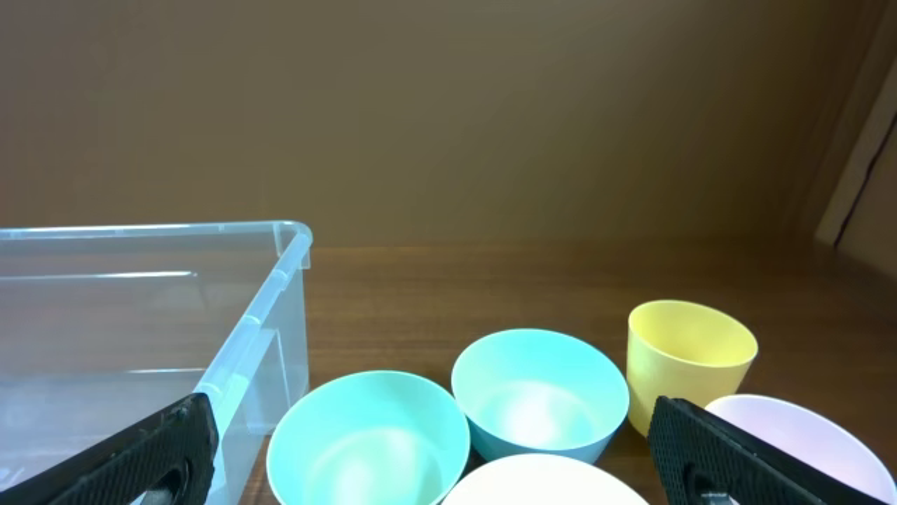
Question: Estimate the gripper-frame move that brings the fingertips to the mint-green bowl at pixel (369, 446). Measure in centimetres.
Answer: left 5.4, down 18.5, forward 16.0

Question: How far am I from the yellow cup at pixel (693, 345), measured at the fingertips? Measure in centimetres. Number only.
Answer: 30.8

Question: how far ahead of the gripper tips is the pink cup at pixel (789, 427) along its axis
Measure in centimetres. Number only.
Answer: 10.9

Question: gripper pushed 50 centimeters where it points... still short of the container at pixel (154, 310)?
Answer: No

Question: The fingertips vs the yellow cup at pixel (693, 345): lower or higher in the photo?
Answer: Lower

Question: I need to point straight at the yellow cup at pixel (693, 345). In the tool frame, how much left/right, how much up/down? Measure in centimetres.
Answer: right 18.4, down 13.4

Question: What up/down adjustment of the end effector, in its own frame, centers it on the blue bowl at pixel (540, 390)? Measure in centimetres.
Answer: down 18.3

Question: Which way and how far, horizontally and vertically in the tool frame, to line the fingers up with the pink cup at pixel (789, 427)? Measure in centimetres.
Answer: right 18.3, down 11.4

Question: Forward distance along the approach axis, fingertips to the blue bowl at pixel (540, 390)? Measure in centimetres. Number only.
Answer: 21.5

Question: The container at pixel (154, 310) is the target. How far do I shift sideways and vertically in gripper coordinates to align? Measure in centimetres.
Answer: left 23.6, down 12.4

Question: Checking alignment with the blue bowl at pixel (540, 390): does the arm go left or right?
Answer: right

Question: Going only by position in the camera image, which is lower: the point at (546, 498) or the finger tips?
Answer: The point at (546, 498)

